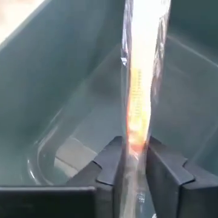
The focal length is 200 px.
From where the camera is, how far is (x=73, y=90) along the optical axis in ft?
0.569

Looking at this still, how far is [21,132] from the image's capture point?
0.153 meters

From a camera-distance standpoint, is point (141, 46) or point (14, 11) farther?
point (14, 11)

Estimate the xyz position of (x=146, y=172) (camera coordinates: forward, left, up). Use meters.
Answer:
(0.092, -0.018, -0.030)

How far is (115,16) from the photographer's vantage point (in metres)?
0.163

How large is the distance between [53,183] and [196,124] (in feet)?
0.406

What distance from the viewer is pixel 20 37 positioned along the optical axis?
111mm

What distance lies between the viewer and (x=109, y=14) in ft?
0.514

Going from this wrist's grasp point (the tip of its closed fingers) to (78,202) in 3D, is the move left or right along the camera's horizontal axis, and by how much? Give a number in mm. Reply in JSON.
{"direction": "left", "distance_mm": 21}

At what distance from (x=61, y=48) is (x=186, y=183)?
0.118m

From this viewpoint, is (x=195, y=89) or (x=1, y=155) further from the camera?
(x=195, y=89)

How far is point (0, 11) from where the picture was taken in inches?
8.49

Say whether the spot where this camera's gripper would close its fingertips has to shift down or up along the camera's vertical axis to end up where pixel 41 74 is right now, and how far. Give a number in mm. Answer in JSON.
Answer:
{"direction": "up", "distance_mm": 43}

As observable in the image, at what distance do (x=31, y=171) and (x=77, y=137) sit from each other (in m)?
0.045

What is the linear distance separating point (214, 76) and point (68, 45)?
0.402ft

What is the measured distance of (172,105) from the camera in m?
0.163

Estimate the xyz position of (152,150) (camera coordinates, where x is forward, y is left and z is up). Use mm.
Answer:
(84, -19, -18)

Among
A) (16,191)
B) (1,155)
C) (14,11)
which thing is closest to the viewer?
(16,191)

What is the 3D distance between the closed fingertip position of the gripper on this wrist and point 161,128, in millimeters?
58

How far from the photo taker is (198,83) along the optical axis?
0.165 m

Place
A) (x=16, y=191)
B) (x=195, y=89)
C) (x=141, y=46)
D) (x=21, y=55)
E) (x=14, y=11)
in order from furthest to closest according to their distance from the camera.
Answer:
(x=14, y=11)
(x=195, y=89)
(x=21, y=55)
(x=141, y=46)
(x=16, y=191)

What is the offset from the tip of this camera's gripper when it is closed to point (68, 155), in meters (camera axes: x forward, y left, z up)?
(0.053, 0.048, -0.019)

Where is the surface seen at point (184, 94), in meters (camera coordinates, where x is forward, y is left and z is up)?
(0.164, -0.064, 0.012)

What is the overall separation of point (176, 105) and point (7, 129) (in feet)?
0.428

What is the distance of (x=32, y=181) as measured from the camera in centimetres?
15.6

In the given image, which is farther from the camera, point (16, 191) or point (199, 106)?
point (199, 106)

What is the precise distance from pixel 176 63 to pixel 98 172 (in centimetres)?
13.9
